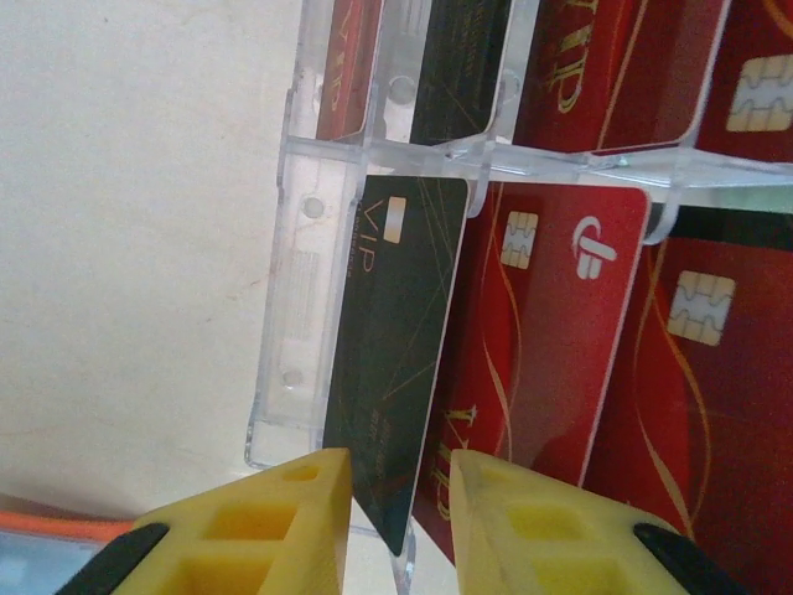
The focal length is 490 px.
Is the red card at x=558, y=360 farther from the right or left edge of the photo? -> left
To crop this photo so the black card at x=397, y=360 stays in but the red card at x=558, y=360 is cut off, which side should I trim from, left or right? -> right
